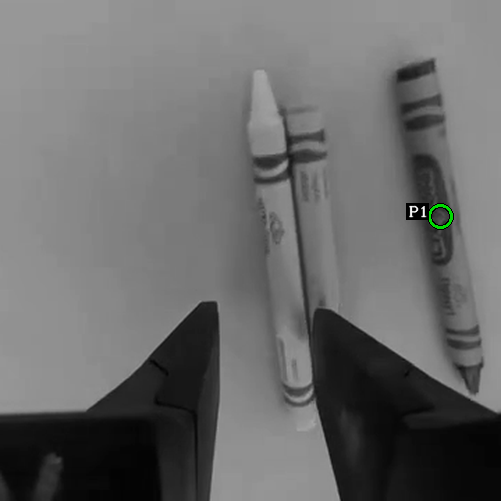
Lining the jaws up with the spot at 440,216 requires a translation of 0.040m right and 0.026m up.
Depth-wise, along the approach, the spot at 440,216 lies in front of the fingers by 0.006m.
